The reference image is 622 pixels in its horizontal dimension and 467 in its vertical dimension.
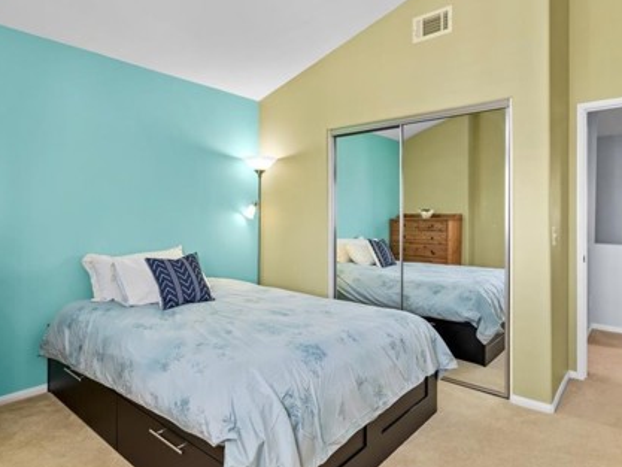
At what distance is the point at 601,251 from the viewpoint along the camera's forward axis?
498 centimetres

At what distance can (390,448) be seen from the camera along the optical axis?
93.4 inches

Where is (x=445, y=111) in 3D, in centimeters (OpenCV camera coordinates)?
(101, -94, 331)

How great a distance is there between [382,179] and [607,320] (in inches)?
128

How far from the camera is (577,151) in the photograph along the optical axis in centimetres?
344

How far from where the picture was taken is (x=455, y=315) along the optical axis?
3.46 metres

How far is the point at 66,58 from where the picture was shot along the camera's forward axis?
3.00m

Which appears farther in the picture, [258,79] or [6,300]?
[258,79]

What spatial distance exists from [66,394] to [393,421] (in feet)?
7.08

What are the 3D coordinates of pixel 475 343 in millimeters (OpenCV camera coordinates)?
(1282, 869, 3489)

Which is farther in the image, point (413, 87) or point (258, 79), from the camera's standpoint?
point (258, 79)

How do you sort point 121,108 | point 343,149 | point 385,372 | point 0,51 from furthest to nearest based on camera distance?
point 343,149 > point 121,108 > point 0,51 > point 385,372

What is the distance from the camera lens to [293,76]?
423cm

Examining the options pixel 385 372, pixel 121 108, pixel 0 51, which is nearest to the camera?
pixel 385 372

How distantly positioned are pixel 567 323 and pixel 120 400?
10.9 feet

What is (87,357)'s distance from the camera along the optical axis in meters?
2.43

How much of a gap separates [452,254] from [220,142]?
94.8 inches

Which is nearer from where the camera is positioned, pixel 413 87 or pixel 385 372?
pixel 385 372

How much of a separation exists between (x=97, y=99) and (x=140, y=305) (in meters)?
1.68

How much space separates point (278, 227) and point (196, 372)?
8.97 feet

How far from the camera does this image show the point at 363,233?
392cm

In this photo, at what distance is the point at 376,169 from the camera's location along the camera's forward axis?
3777 mm

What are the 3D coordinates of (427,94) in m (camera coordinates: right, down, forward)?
(0.90, -1.09, 3.38)
